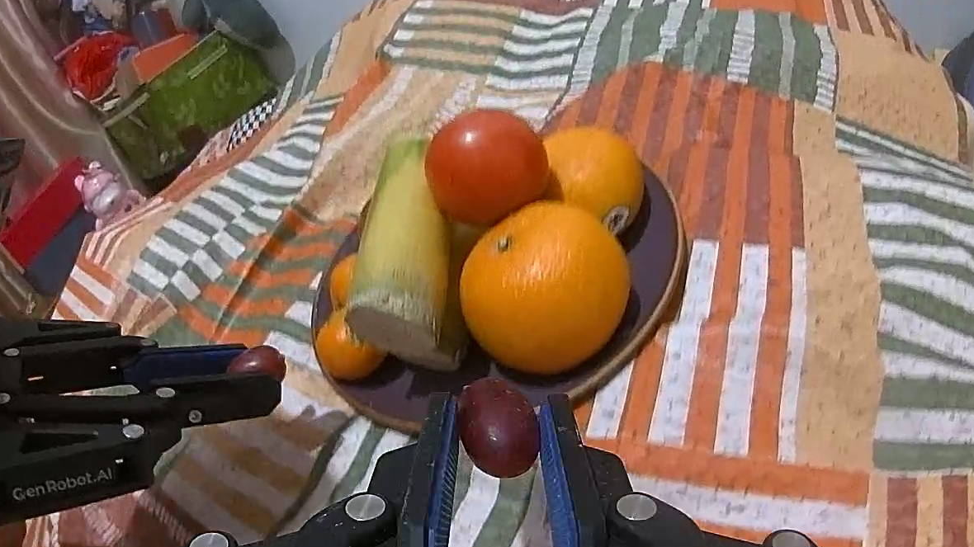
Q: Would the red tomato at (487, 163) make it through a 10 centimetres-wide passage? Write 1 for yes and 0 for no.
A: 1
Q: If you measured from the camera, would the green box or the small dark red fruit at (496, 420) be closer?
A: the small dark red fruit
